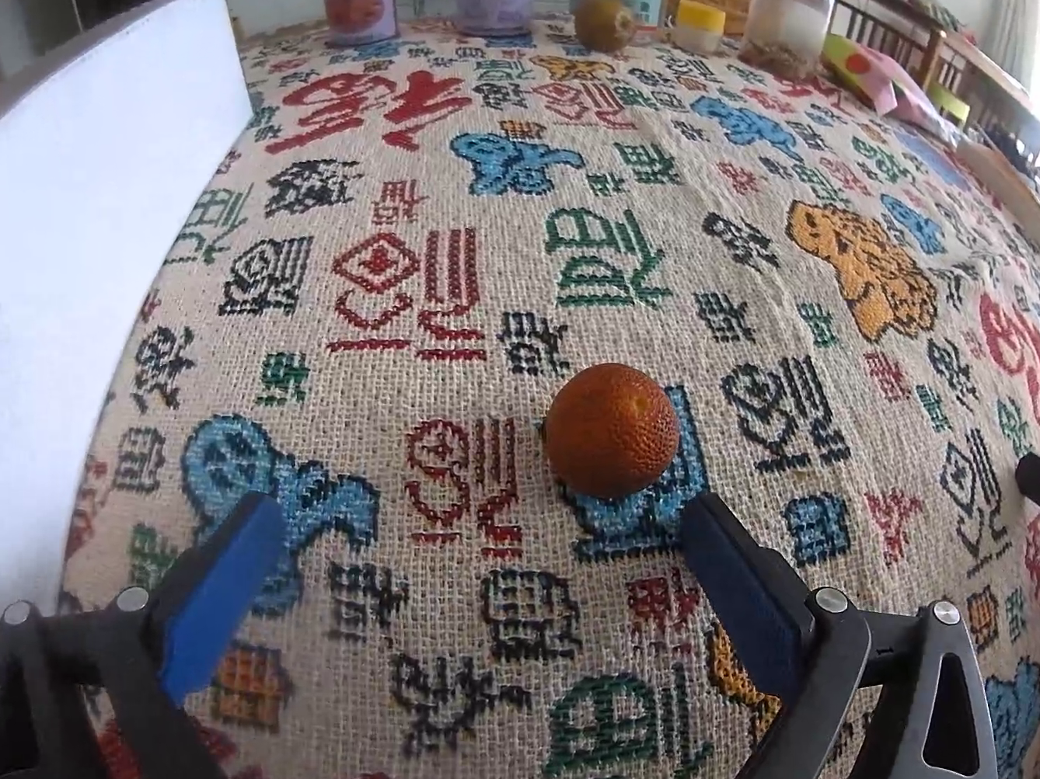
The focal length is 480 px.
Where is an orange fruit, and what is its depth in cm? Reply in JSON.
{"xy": [610, 426], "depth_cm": 9.8}
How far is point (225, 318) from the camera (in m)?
0.15
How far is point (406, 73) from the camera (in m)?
0.28
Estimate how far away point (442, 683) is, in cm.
8.9
